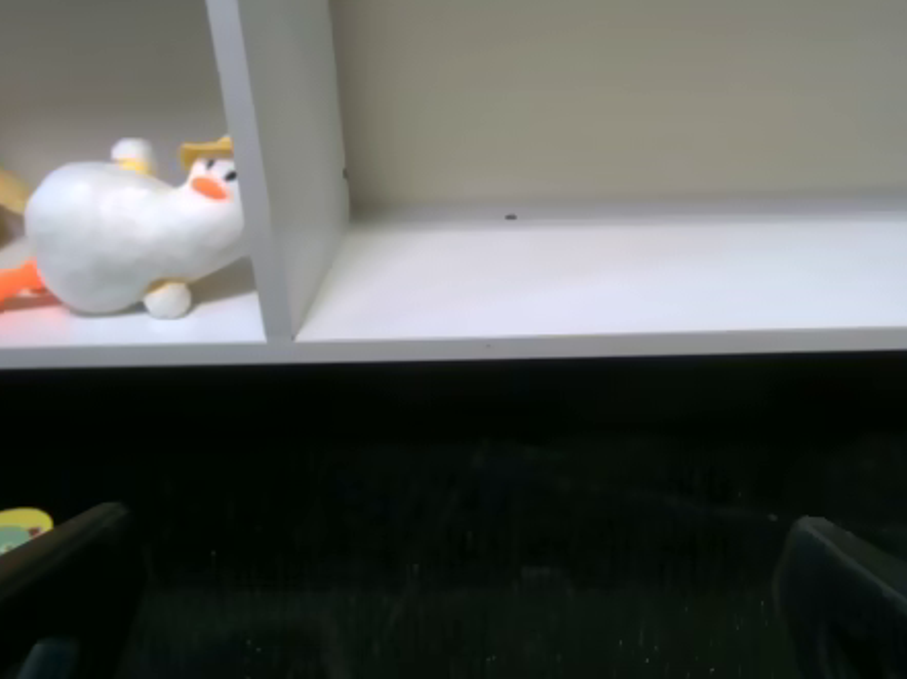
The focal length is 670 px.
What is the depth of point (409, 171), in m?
0.49
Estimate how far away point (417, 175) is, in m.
0.49
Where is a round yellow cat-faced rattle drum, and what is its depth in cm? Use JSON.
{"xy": [5, 528], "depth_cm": 32.3}
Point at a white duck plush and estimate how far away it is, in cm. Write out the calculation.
Position in the image: (128, 234)
Opposite edges: (86, 163), (90, 313)
Size in the image = sqrt((90 - 86)^2 + (313 - 163)^2) = 150 px
Actual size ≈ 7.6 cm
Depth = focal length * actual size / size in the image = 670 * 7.6 / 150 = 33.9 cm
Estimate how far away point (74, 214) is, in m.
0.33
